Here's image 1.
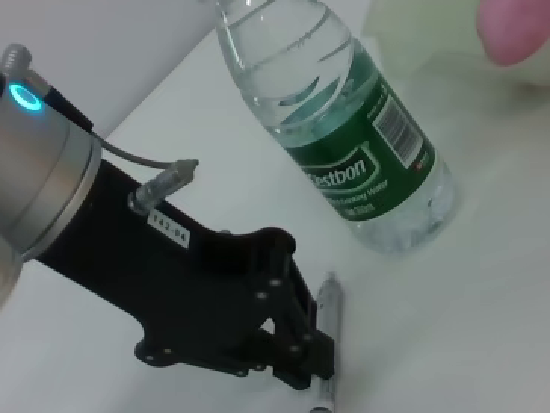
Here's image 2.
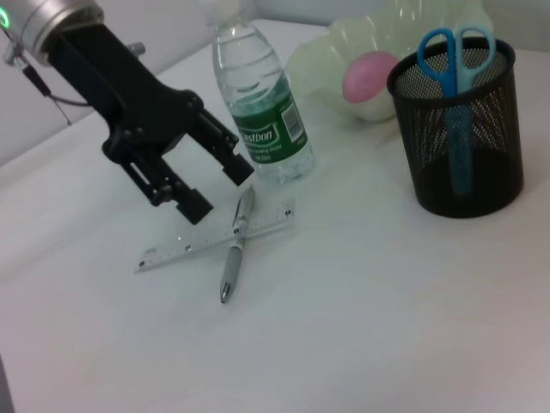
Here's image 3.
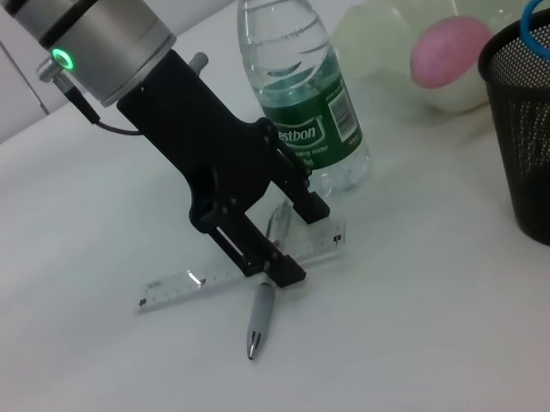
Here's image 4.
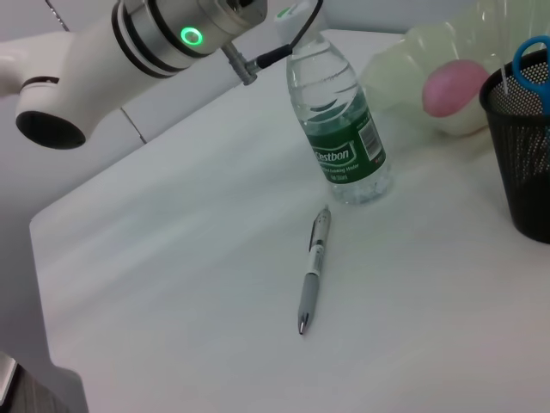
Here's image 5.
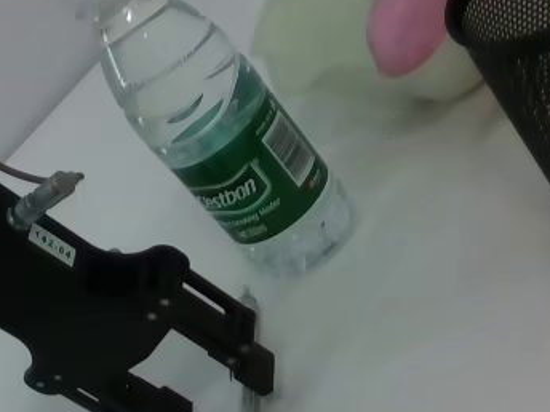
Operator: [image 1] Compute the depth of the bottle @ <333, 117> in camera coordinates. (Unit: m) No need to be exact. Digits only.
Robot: 0.41
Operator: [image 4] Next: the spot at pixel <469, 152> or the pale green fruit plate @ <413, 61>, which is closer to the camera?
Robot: spot at pixel <469, 152>
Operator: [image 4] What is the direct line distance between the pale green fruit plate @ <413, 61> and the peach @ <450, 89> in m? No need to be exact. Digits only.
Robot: 0.13
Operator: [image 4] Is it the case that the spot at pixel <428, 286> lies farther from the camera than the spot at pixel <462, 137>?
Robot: No
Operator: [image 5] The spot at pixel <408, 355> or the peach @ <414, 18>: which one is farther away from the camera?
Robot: peach @ <414, 18>
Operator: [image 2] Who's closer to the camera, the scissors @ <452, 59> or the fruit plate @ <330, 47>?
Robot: scissors
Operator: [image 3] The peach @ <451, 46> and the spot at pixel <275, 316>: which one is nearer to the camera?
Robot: spot at pixel <275, 316>
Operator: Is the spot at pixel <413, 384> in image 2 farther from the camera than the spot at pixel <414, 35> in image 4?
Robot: No
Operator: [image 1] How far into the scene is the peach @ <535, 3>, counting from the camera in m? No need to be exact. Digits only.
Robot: 0.45
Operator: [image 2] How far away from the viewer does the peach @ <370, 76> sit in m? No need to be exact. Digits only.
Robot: 0.50
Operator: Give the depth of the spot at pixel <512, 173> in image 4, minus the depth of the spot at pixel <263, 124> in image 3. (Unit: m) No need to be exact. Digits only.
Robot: -0.07
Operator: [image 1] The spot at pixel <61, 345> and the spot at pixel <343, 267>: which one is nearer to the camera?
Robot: spot at pixel <343, 267>
